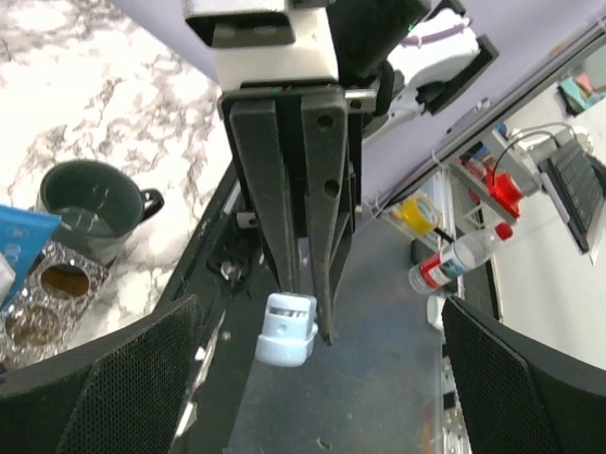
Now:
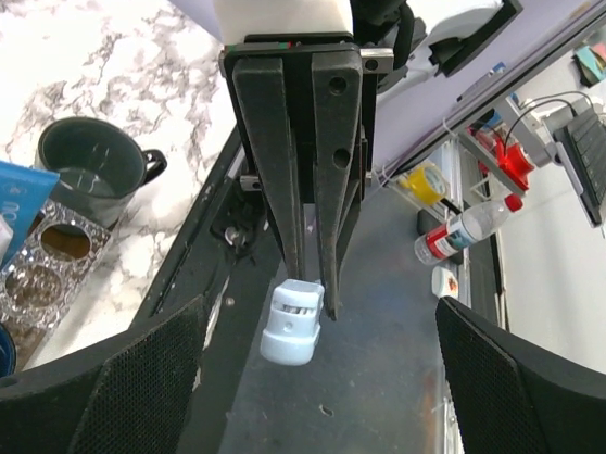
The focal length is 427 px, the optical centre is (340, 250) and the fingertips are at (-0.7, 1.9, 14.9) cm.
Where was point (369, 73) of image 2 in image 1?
[354, 112]
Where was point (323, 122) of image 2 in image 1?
[313, 156]
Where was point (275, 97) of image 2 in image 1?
[268, 134]
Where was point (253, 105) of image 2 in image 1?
[248, 143]
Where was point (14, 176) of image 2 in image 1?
[17, 220]
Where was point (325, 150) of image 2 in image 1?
[315, 181]
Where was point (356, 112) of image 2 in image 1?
[343, 146]
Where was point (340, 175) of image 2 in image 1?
[330, 204]
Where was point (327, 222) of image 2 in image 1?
[319, 248]
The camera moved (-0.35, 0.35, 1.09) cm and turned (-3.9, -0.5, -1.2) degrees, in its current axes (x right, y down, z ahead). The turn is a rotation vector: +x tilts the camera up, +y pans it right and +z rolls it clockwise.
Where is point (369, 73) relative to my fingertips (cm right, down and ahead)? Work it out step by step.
In image 1: (354, 112)
Lens distortion: small
Without the rotation = (354, 112) rotated by (3.9, 0.5, 1.2) degrees = (361, 79)
Parallax in x = 361 − 369 = -8 px, too small to triangulate
Estimated depth ≈ 19.7 cm
Right of the camera = (x − centre x) × depth / focal length = (369 − 340) × 19.7 / 427 = 1.3 cm
Down from the camera = (y − centre y) × depth / focal length = (73 − 250) × 19.7 / 427 = -8.2 cm
From the fingertips = (right, down, depth) − fingertips = (1.3, -8.2, 19.7) − (-0.7, 1.9, 14.9) = (2.0, -10.1, 4.8) cm
Between the fingers? no
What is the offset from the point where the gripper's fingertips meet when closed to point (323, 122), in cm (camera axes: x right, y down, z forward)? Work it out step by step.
In image 1: (313, 156)
Lens distortion: small
Without the rotation = (313, 156) rotated by (3.9, 0.5, 1.2) degrees = (319, 125)
Parallax in x = 319 − 323 = -4 px, too small to triangulate
Estimated depth ≈ 18.9 cm
Right of the camera = (x − centre x) × depth / focal length = (323 − 340) × 18.9 / 427 = -0.8 cm
Down from the camera = (y − centre y) × depth / focal length = (122 − 250) × 18.9 / 427 = -5.7 cm
From the fingertips = (right, down, depth) − fingertips = (-0.8, -5.7, 18.9) − (-0.7, 1.9, 14.9) = (-0.1, -7.6, 4.0) cm
Between the fingers? no
